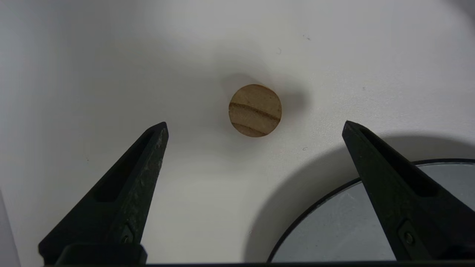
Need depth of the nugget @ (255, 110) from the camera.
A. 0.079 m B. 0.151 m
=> B. 0.151 m
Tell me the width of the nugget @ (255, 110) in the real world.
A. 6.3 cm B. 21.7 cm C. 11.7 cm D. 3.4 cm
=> D. 3.4 cm
